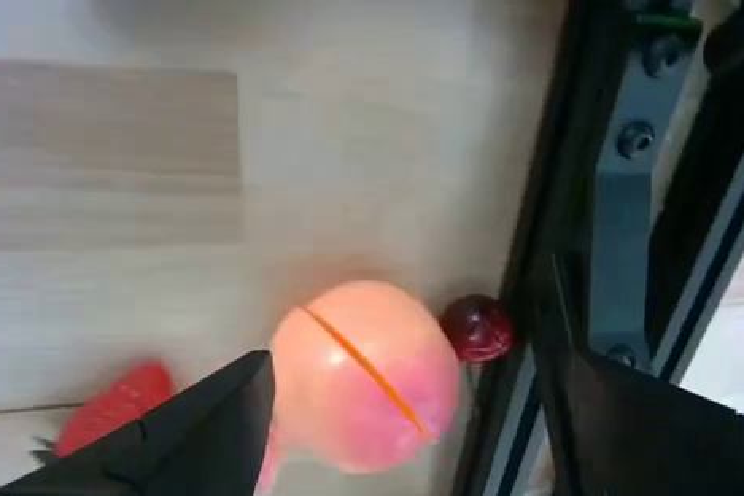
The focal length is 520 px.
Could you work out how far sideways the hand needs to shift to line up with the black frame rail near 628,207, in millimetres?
50 mm to the right
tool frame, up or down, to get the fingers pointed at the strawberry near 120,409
down
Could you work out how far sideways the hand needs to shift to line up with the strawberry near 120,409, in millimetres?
85 mm to the left
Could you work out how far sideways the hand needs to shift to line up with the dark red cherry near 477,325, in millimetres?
17 mm to the right
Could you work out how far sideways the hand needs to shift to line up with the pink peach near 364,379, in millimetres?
16 mm to the left
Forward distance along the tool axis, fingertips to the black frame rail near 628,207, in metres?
approximately 0.033 m
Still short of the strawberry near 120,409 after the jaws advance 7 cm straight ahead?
no
